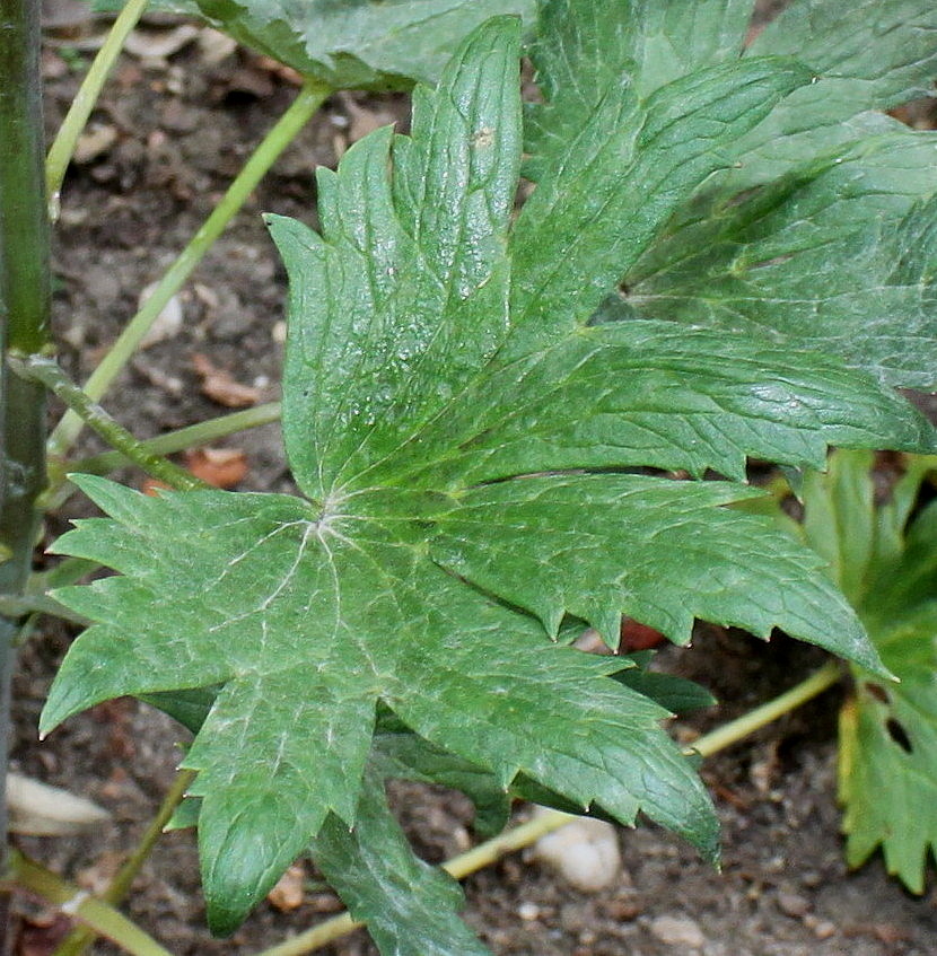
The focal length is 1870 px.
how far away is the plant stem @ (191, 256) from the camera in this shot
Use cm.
34.3
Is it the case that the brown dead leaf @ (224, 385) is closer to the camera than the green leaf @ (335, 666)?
No
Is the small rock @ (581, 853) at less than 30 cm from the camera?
No
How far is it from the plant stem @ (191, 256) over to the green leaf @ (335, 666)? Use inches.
3.8
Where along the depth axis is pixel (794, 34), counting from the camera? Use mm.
342
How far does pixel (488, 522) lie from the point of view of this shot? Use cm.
29.6
